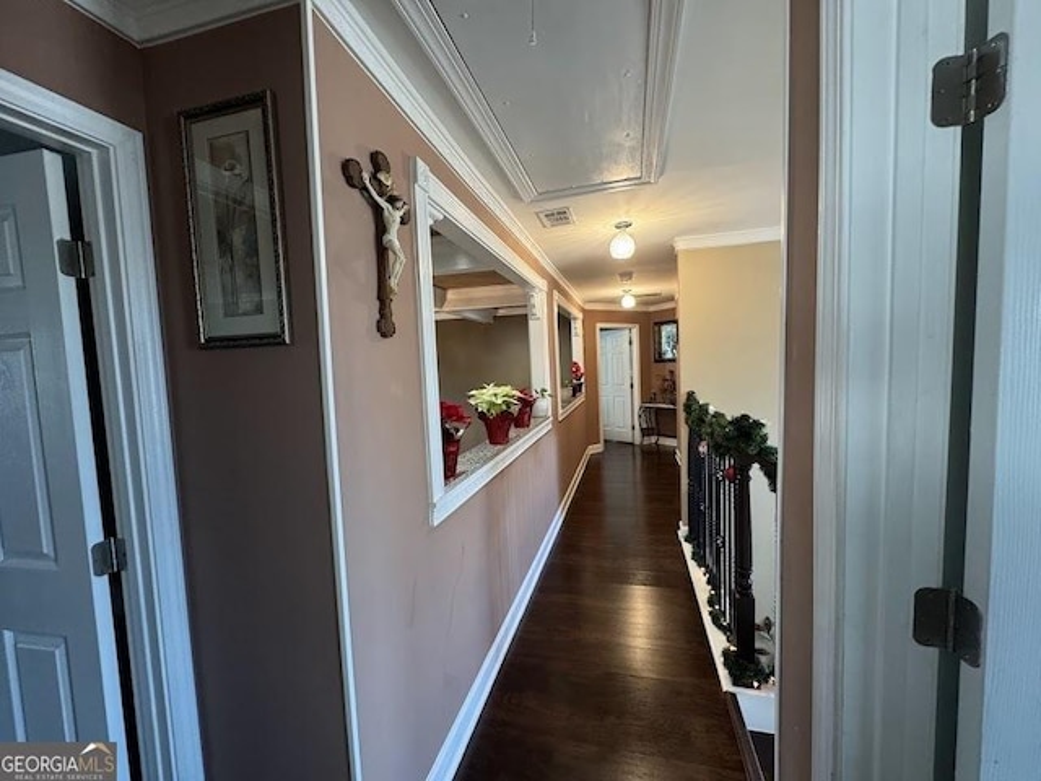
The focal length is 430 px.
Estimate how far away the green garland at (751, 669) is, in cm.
194.7
